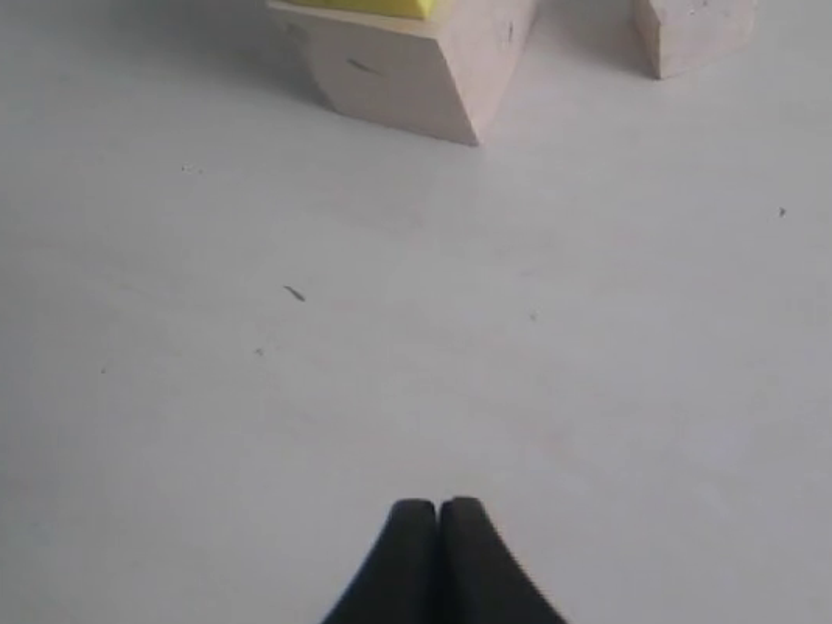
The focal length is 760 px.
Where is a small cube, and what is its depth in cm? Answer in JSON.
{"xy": [685, 31], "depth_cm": 31.7}
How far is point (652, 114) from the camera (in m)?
0.342
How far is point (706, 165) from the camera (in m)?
0.328
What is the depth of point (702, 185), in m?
0.326
